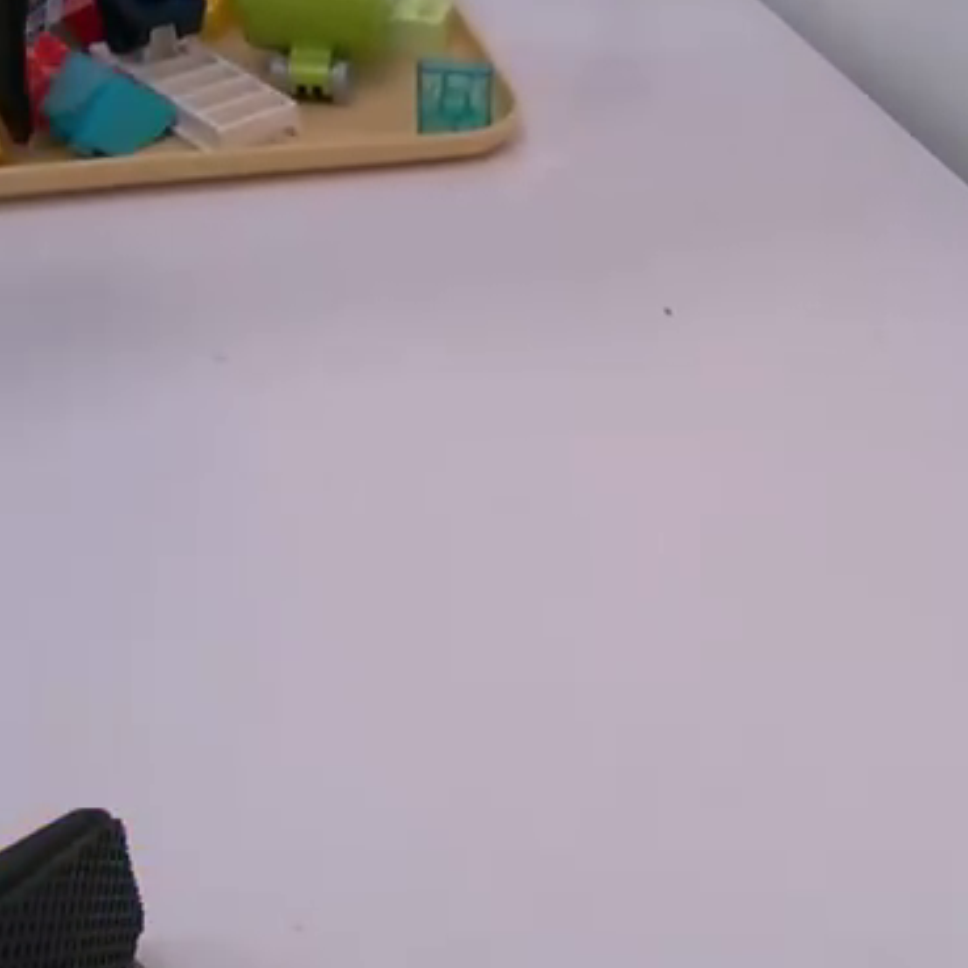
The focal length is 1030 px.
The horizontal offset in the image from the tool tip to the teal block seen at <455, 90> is 7.4 centimetres to the left.
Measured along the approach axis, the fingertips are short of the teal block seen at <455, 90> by 40.6 centimetres.
